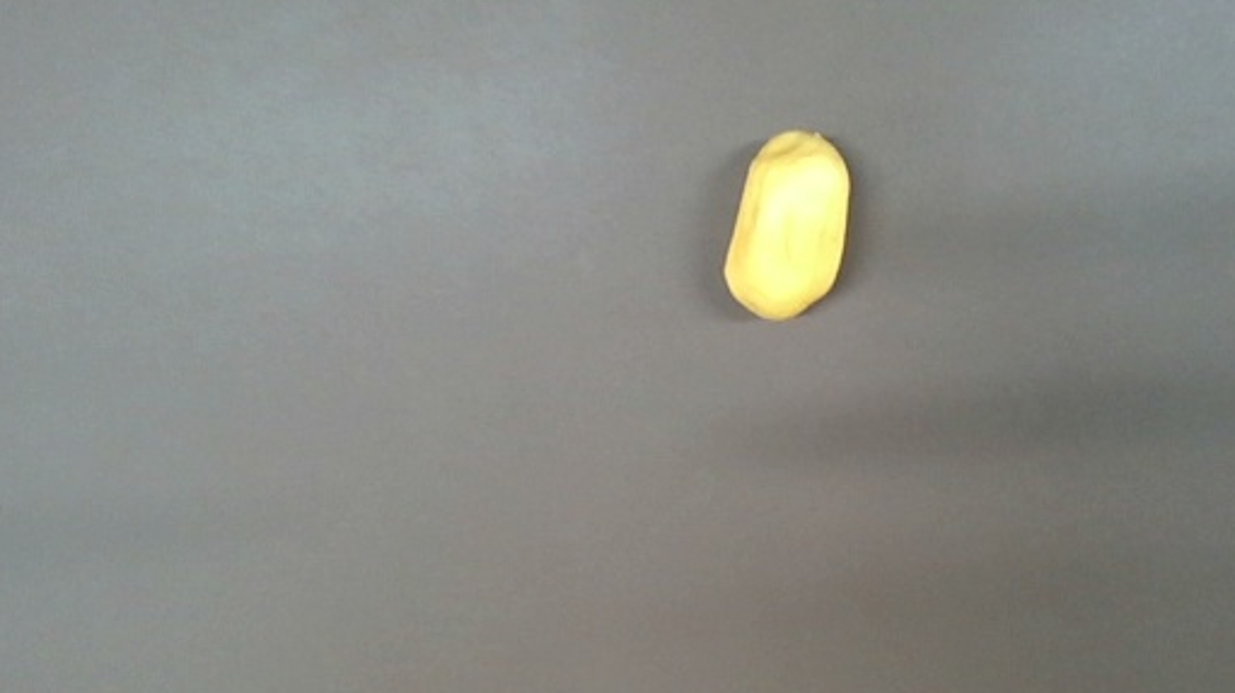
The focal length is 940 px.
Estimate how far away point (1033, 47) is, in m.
0.465
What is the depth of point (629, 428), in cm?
52.8
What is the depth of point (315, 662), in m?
0.576
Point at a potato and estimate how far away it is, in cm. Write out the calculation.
Position in the image: (789, 223)
Opposite edges: (771, 318), (813, 132)
Apparent size = sqrt((813 - 771)^2 + (318 - 132)^2) = 191 px
True size ≈ 9.0 cm
Depth = focal length * true size / apparent size = 940 * 9.0 / 191 = 44.3 cm
